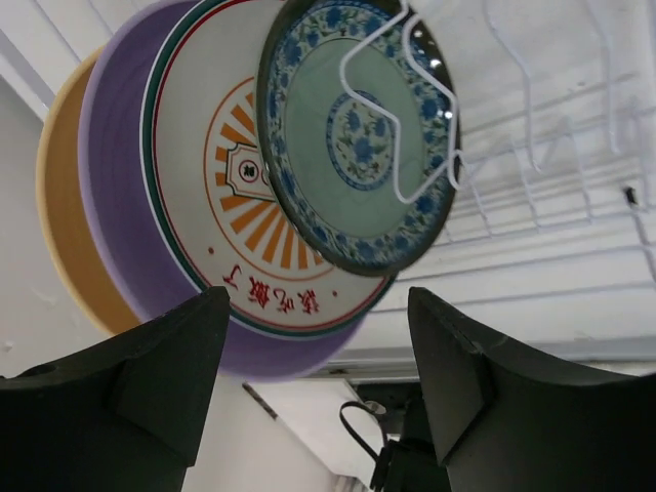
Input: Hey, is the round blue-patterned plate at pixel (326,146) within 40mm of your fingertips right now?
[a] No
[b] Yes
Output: a
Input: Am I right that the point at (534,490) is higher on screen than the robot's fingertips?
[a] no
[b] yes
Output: a
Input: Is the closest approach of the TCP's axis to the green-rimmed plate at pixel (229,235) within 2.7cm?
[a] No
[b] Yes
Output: a
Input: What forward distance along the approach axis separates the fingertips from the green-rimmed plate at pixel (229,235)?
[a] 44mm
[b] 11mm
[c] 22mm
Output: a
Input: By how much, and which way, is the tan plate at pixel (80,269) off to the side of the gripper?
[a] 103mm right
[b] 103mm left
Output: b
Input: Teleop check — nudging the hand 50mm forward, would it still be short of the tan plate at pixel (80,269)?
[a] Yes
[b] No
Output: b
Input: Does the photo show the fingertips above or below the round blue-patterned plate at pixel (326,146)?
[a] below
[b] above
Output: a
